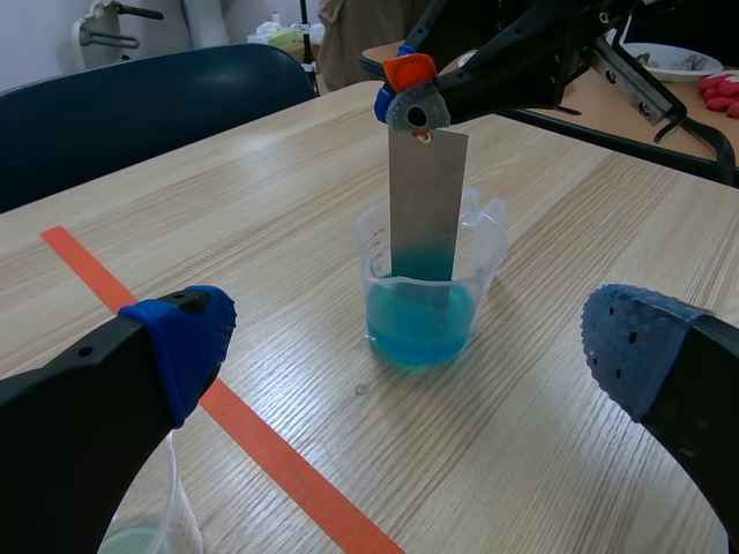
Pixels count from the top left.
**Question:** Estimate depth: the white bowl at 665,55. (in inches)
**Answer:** Approx. 32.0 in

